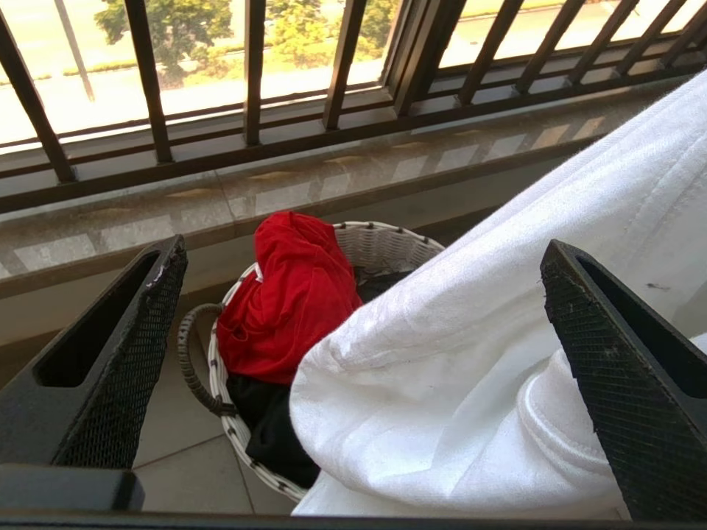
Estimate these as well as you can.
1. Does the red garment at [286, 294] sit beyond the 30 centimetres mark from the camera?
yes
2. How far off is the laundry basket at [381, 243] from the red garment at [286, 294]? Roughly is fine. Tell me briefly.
Straight line: 19 centimetres.
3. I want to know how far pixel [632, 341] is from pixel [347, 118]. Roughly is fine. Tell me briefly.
Estimated: 73 centimetres.
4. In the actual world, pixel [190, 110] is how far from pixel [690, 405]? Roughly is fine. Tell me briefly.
Somewhere around 66 centimetres.
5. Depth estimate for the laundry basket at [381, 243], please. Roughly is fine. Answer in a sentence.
It's 69 centimetres away.
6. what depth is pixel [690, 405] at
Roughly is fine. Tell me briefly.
Approximately 8 centimetres.
